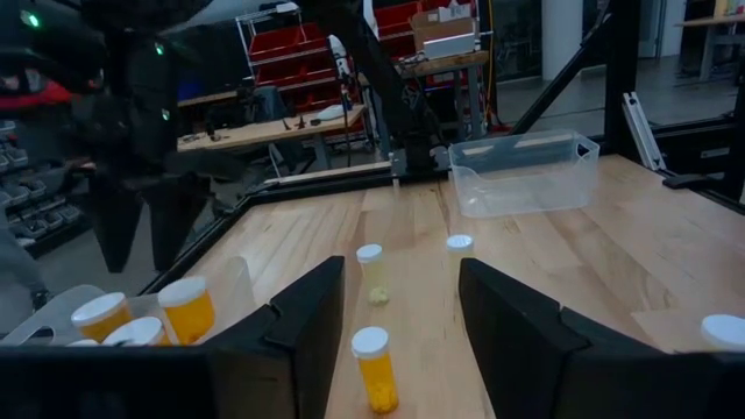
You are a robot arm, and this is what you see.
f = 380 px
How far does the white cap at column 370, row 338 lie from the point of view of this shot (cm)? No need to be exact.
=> 27 centimetres
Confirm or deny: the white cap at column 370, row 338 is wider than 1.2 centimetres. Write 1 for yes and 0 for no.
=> 1
